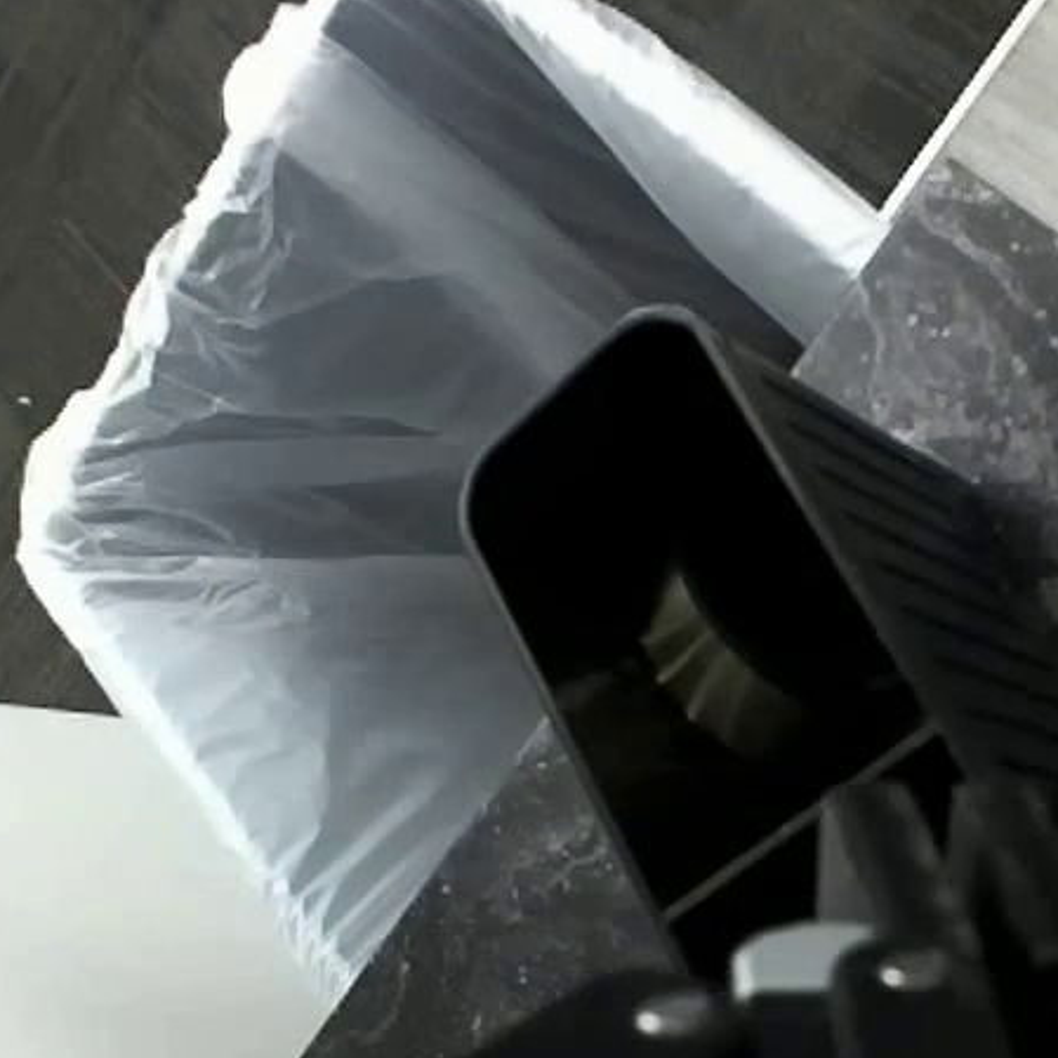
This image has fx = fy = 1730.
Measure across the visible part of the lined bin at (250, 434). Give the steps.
True size ≈ 36.9 cm
Opposite edges: (148, 739), (642, 29)
Size in pixels = √((642 − 148)² + (739 − 29)²) = 865 px
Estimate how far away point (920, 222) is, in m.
0.396
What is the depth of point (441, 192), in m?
0.837
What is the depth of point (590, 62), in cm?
66.5
